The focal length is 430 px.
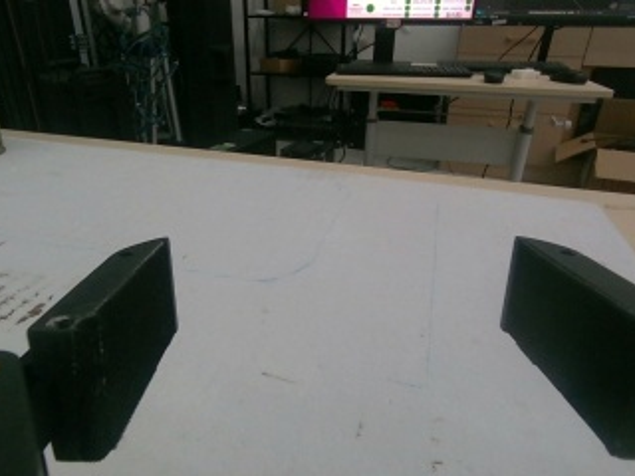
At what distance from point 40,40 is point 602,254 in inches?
100.96

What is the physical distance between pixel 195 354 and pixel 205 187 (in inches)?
8.26

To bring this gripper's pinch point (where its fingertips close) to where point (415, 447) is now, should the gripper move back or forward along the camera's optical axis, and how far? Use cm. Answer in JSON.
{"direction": "forward", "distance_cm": 3.9}

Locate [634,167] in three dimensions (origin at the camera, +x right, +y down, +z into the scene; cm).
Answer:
(125.6, -28.0, 174.8)

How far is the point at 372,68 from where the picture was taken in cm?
147.1

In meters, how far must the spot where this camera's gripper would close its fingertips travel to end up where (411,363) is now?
0.097

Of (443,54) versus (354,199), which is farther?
(443,54)

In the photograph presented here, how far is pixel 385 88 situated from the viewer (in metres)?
1.294

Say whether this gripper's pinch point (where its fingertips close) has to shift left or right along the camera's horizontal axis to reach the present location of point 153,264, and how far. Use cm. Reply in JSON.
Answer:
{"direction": "left", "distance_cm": 3.8}

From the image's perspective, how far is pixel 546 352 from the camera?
9.1 cm

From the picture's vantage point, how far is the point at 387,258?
270 mm

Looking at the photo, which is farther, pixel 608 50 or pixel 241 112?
pixel 241 112

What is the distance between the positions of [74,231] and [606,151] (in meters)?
2.076

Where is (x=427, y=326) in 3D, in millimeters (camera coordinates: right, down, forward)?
(53, 43, 212)

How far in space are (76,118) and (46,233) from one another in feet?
5.855

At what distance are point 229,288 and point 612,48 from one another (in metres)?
2.398

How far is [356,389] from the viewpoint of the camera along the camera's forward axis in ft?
0.573

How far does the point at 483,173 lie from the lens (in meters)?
2.025

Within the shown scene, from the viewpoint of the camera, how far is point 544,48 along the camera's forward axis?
1.565 meters

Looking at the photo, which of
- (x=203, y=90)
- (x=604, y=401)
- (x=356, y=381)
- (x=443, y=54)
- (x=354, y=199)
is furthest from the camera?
(x=443, y=54)

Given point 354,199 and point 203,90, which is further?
point 203,90

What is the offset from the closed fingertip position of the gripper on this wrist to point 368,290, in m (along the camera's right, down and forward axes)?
(0.023, 0.023, 0.126)

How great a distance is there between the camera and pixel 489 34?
7.018ft

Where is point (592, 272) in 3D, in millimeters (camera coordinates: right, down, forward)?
(53, 7, 84)

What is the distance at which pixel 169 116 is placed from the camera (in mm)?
2343

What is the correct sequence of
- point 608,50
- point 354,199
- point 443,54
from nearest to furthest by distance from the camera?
point 354,199
point 608,50
point 443,54

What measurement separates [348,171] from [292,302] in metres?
0.224
